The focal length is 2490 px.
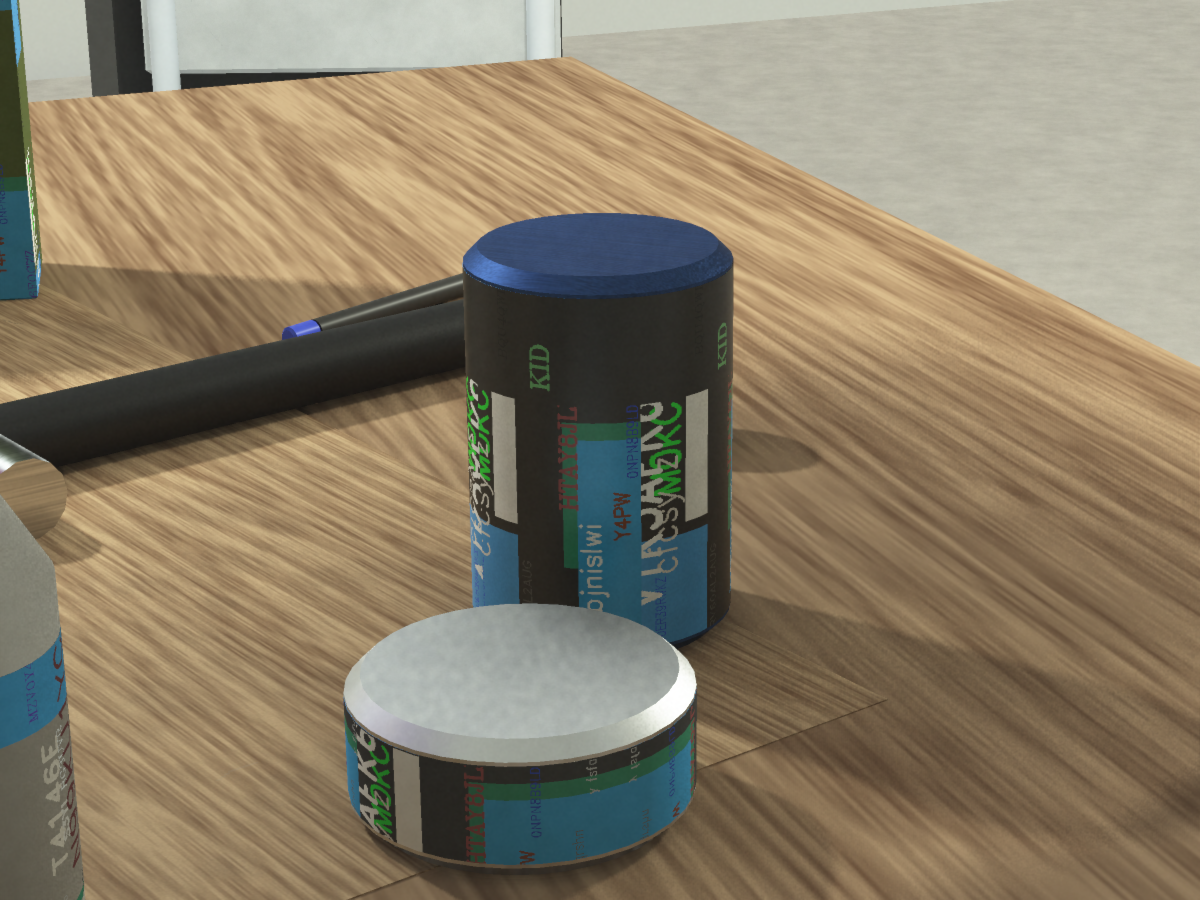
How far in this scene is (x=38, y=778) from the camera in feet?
1.68

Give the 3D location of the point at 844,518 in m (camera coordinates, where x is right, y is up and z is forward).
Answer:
(0.077, -0.022, 0.785)

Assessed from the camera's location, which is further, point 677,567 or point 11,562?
point 677,567

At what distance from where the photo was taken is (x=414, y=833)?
0.57 meters

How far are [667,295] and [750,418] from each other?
0.23 m

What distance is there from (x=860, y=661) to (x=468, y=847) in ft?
0.52

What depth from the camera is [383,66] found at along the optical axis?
8.252 ft

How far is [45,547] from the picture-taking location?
768mm

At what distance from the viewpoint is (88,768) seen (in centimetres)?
62.8

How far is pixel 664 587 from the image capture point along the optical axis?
2.223ft

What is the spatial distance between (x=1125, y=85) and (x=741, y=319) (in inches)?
166.25

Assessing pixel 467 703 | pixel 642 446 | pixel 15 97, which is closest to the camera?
pixel 467 703

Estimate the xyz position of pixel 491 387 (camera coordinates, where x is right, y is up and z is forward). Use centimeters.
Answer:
(-2.9, 1.7, 66.8)

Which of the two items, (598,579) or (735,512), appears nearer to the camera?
(598,579)

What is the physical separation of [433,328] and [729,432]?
244 mm

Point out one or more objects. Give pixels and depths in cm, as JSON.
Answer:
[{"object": "can", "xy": [602, 418], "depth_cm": 65.7}]

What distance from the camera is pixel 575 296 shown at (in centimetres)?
64.6

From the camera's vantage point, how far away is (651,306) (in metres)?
0.65
